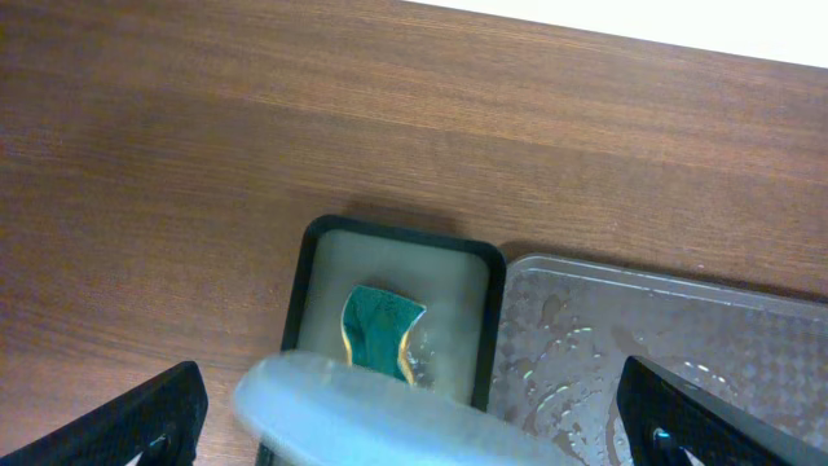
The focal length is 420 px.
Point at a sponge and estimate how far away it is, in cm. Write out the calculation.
Pixel: (381, 315)
Opposite edges: (373, 369), (389, 292)
Span in the image = sqrt((389 - 373)^2 + (369 - 292)^2) = 79 px
Real span: about 7.0 cm
Distance from the camera = focal length * real span / span in the image = 420 * 7.0 / 79 = 37.2 cm
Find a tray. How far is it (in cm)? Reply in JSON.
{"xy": [590, 315], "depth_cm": 42.5}
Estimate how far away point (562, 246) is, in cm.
44.3
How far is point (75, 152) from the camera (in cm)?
42.5
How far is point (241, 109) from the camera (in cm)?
44.7
